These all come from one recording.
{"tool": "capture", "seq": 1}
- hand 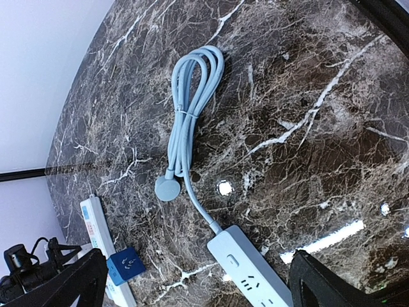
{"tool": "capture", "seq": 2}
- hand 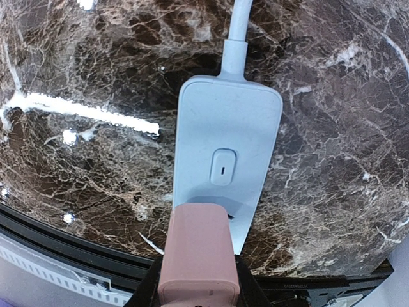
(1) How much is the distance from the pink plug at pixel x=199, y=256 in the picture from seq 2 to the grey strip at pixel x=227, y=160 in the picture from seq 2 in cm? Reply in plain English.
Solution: It comes to 4.3 centimeters.
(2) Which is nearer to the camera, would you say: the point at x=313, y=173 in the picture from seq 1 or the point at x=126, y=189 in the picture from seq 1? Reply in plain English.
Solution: Closer: the point at x=313, y=173 in the picture from seq 1
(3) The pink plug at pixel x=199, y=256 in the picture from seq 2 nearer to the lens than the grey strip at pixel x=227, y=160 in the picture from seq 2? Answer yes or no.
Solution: Yes
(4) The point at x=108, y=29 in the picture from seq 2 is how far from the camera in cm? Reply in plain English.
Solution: Somewhere near 9.4 centimeters.
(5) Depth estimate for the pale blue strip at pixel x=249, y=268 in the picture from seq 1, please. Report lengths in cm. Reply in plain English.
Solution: That's 22.8 centimeters.
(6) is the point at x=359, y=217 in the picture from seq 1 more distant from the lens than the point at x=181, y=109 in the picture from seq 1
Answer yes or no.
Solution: No
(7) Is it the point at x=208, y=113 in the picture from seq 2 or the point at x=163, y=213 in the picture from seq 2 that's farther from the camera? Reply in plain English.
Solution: The farther one is the point at x=163, y=213 in the picture from seq 2.
